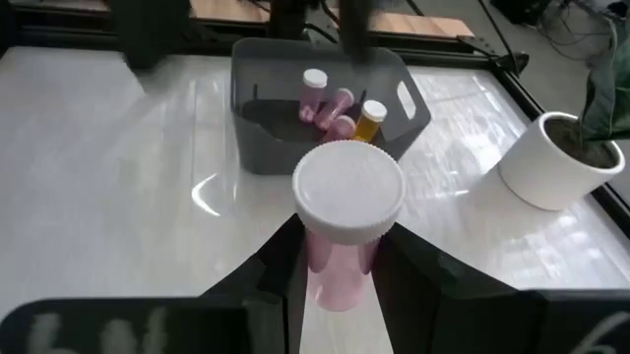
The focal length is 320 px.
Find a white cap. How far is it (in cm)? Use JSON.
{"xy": [348, 180], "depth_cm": 7.2}
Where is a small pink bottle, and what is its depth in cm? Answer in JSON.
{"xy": [313, 78], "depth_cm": 34.3}
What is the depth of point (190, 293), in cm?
25.4
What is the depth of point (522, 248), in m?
0.327
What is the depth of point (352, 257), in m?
0.079
